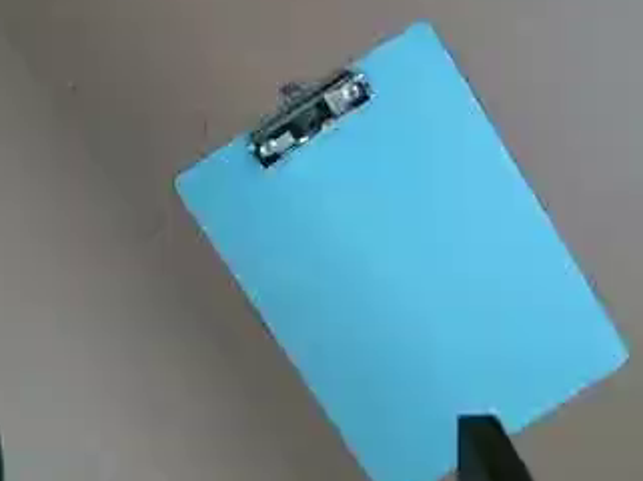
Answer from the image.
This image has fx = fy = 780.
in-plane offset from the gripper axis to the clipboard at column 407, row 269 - right 4.1 in / down 3.4 in
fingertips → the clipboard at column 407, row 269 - 17.6 in
